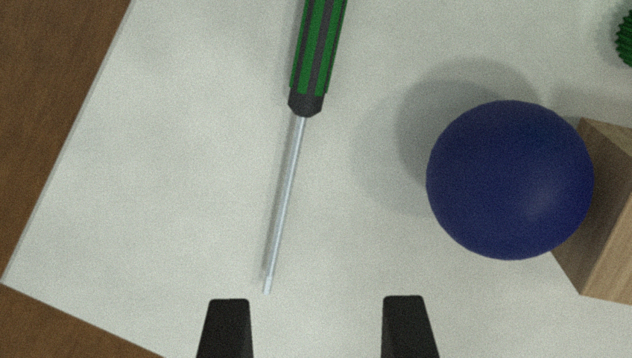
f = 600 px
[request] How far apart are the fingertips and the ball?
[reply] approx. 9.2 cm
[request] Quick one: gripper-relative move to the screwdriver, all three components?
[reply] left by 0.2 cm / up by 1.7 cm / forward by 11.0 cm
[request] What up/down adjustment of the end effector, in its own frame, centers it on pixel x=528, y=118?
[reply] up by 1.7 cm
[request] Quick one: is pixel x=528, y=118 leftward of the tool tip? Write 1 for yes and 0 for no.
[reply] 0
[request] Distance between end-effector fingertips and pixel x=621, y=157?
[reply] approx. 13.5 cm
